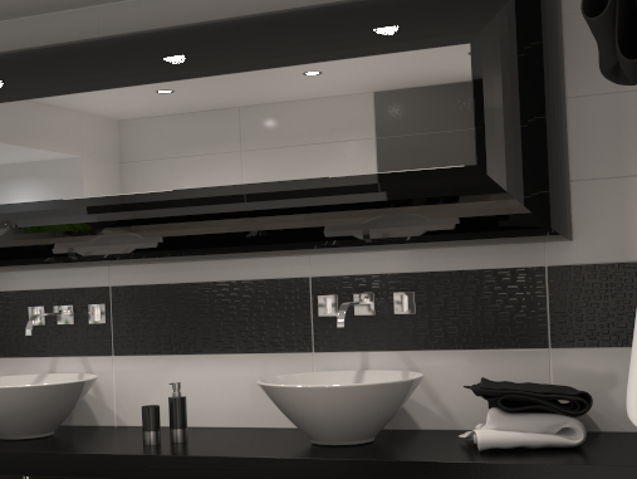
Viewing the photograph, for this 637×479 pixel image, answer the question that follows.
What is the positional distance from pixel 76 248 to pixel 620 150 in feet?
6.61

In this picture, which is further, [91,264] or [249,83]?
[91,264]

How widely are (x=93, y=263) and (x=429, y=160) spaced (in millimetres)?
1441

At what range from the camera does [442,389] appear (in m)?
3.91

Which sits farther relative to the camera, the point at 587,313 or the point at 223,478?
the point at 587,313

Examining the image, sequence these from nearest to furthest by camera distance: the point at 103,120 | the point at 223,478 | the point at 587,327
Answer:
the point at 223,478 < the point at 587,327 < the point at 103,120

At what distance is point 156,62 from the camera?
407cm

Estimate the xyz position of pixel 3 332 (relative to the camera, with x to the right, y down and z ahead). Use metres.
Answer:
(-1.32, 0.39, 4.59)

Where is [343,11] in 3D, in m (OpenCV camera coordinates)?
(0.08, -0.78, 3.86)

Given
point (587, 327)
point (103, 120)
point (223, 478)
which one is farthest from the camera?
point (103, 120)

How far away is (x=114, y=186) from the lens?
4.11 metres

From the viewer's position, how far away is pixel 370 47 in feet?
12.4

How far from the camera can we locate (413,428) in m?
3.95

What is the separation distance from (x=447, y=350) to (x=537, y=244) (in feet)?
1.57

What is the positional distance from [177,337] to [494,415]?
1411mm

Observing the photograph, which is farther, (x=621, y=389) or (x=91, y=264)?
(x=91, y=264)

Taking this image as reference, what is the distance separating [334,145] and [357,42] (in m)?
0.35

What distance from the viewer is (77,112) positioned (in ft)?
13.7

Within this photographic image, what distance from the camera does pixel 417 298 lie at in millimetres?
3950

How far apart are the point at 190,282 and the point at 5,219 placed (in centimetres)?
76

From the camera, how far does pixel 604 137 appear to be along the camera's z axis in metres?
3.73

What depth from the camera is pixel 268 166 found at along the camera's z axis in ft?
12.7

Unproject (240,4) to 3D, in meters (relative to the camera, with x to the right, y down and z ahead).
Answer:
(-0.30, -0.89, 4.23)
